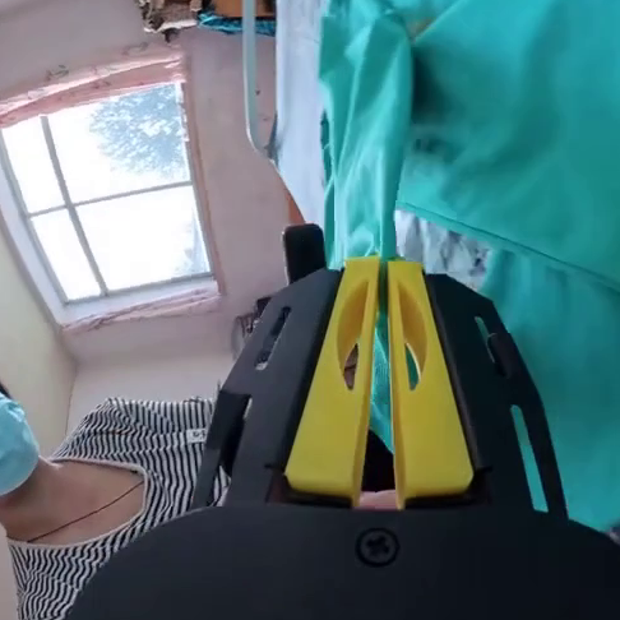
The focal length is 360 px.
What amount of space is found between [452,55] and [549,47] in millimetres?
94

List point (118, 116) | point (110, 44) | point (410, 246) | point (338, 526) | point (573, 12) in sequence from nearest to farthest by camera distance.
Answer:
point (338, 526) → point (573, 12) → point (410, 246) → point (110, 44) → point (118, 116)

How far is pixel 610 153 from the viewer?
125mm

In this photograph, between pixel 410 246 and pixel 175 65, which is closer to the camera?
pixel 410 246

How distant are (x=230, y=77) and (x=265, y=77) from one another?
30.7 centimetres

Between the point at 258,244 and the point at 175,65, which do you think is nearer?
the point at 175,65

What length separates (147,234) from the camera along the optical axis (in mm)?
3713

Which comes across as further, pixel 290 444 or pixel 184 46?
pixel 184 46

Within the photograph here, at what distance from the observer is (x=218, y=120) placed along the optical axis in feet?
9.525

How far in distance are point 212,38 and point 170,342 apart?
343.2 cm

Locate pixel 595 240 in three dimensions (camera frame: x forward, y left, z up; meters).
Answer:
(0.147, -0.150, 0.035)

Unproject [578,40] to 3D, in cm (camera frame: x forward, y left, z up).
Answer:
(11.8, -13.8, 14.4)

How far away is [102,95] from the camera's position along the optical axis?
2.379m

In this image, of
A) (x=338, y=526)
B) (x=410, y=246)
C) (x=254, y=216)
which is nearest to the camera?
(x=338, y=526)

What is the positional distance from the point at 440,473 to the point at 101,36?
3.416 m

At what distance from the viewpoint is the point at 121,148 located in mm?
3008

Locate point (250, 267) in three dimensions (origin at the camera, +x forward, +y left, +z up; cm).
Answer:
(413.6, 69.7, 48.7)

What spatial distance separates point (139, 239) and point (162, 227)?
0.306 metres

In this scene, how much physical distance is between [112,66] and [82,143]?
0.905 meters

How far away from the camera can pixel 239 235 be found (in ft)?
12.584

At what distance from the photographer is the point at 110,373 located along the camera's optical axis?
4154mm

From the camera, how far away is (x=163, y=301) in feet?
13.380

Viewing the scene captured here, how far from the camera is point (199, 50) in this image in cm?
238.6
